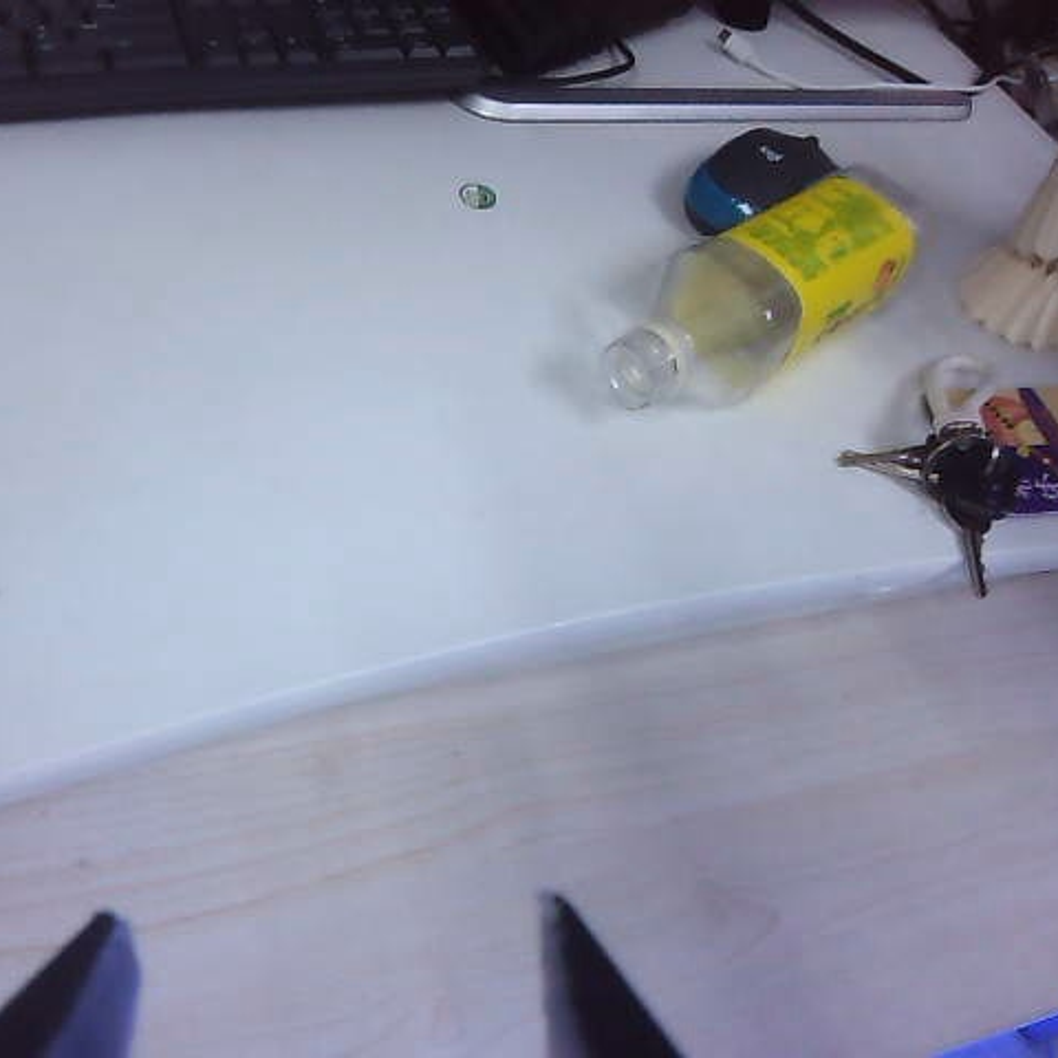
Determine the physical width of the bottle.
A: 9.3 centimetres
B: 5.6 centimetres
B: 5.6 centimetres
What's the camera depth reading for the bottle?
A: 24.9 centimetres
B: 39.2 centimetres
B: 39.2 centimetres
